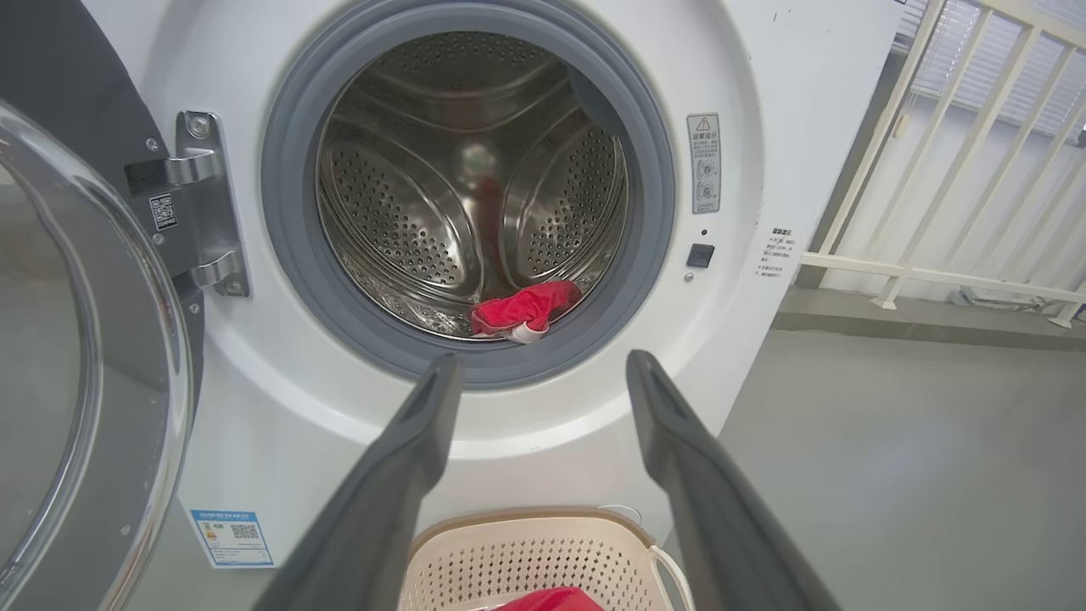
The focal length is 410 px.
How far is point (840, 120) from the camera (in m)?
0.331
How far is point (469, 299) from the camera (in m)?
0.773
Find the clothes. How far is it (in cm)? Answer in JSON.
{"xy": [525, 308], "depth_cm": 46.0}
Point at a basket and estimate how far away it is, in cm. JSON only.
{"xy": [525, 517], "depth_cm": 50.1}
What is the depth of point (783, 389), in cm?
113.1
